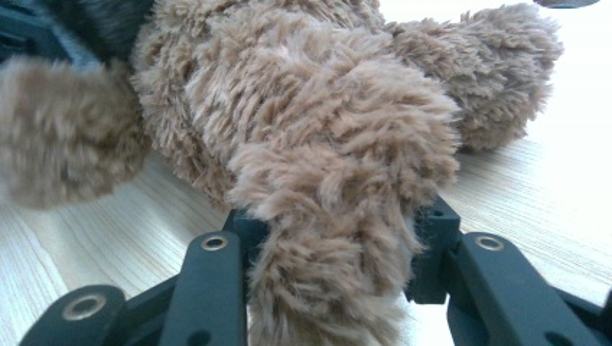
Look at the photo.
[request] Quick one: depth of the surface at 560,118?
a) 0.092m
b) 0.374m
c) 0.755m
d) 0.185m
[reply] d
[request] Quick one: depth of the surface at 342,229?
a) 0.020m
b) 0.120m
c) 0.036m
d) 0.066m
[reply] d
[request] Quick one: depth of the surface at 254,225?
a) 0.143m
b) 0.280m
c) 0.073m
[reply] c
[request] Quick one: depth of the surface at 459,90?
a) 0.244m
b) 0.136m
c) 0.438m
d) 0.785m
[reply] b
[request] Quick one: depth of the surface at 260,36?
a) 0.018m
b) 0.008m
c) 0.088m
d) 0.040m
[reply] c
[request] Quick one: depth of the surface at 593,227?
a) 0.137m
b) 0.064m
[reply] a
